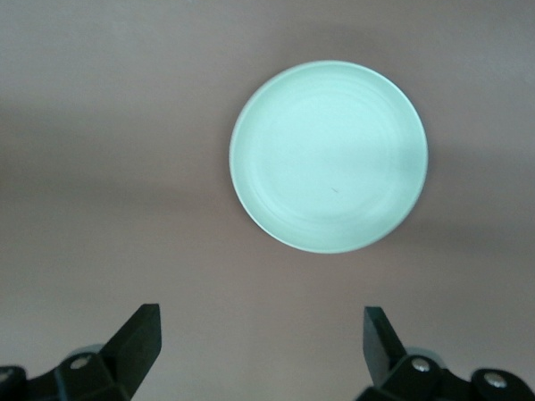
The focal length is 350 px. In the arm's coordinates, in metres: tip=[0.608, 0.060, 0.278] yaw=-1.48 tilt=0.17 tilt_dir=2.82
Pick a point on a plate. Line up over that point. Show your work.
Plate: at (328, 156)
Going straight down, the gripper lands at: (291, 178)
Offset right in the picture ≈ 0.045 m
Offset up in the picture ≈ 0.026 m
Picture right, in the arm's axes = (cos(yaw), sin(yaw)) = (cos(-1.48), sin(-1.48)) = (0.091, -0.996)
Picture up, in the arm's axes = (-sin(yaw), cos(yaw)) = (0.996, 0.091)
Move = offset right * picture right + offset up * picture up = 0.045 * (0.091, -0.996) + 0.026 * (0.996, 0.091) = (0.030, -0.042) m
Target = tip + move = (0.608, 0.060) + (0.030, -0.042) = (0.638, 0.018) m
Length of the move = sqrt(0.030^2 + (-0.042)^2) = 0.052 m
Already lined up (within 0.02 m)? 0.052 >= 0.02, so no
